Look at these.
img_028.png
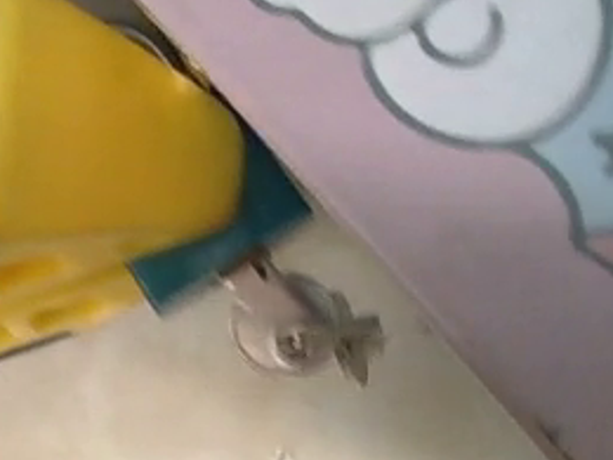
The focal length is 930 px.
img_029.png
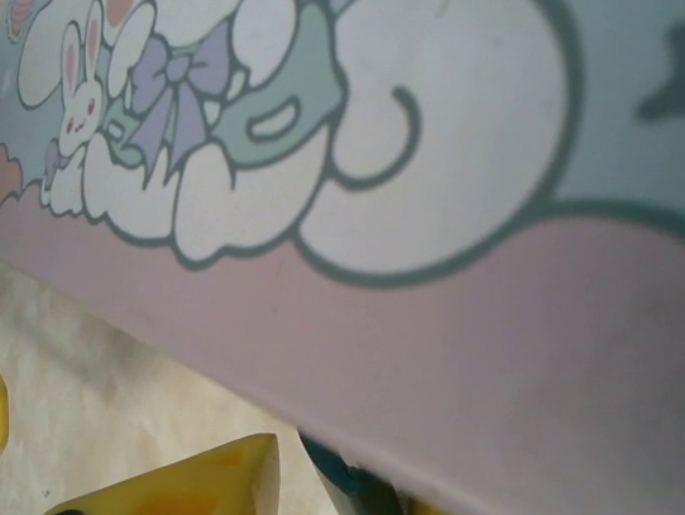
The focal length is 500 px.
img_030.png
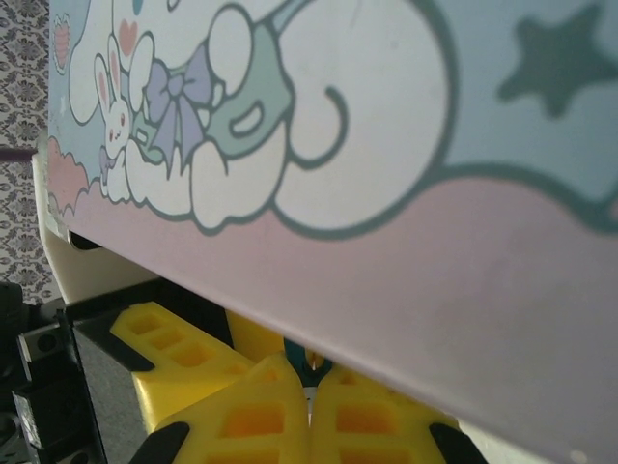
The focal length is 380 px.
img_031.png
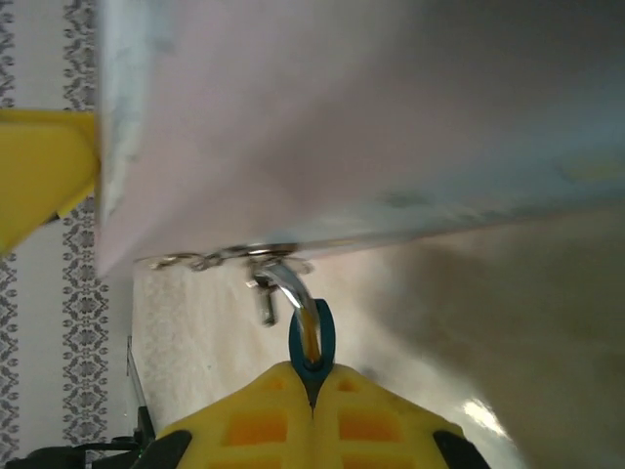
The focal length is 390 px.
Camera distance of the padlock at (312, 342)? 8.8 centimetres
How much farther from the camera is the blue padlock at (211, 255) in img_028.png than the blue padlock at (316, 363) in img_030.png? 3.6 centimetres
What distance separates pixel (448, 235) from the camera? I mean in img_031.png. 9.9 centimetres
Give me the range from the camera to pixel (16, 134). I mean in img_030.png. 57.7 centimetres
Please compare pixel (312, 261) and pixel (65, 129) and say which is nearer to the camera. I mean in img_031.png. pixel (65, 129)
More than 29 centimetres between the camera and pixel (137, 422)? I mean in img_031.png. yep
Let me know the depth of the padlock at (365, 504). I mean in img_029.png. 7.4 centimetres
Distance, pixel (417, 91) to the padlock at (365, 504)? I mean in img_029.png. 6.3 centimetres
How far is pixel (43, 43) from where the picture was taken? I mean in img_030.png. 57.0 centimetres
